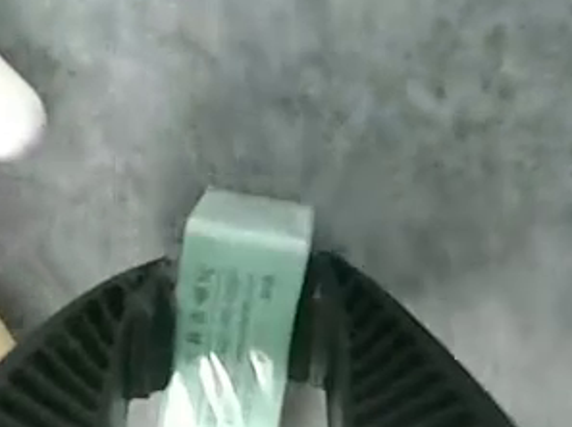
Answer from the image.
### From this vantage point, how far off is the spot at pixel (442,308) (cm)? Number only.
13

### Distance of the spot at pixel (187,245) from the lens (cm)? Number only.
11

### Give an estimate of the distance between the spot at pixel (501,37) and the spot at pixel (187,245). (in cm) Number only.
5

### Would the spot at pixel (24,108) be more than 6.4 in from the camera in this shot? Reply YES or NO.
NO

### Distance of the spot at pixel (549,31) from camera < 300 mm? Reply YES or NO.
YES

